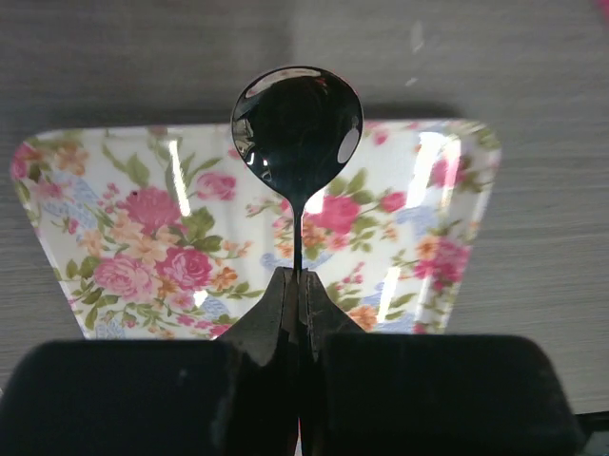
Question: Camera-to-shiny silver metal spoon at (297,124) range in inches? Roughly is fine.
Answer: 4 inches.

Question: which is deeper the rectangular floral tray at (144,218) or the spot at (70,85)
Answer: The rectangular floral tray at (144,218).

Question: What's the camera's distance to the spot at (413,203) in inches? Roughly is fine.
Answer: 8 inches.

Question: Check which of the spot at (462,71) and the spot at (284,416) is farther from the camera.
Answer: The spot at (462,71).

